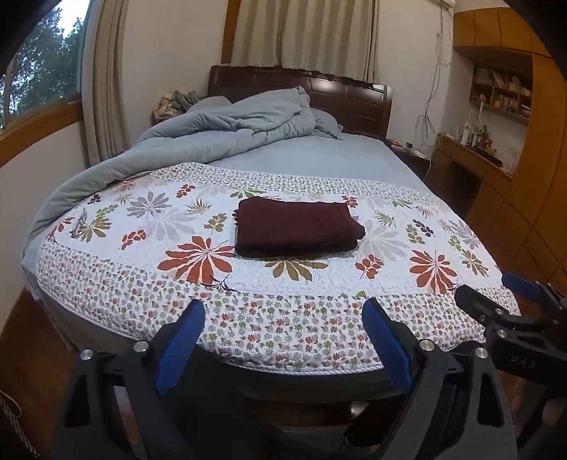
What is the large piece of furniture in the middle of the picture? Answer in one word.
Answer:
Bed
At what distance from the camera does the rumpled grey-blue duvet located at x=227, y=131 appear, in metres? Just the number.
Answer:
1.116
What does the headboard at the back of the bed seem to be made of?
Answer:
The headboard seems to be made of dark wood.
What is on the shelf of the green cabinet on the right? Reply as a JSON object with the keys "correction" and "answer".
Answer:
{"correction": "The cabinet on the right is brown, not green.", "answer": "Some small items, too unclear to name for sure."}
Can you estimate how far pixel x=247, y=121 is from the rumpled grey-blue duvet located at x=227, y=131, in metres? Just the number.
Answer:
0.133
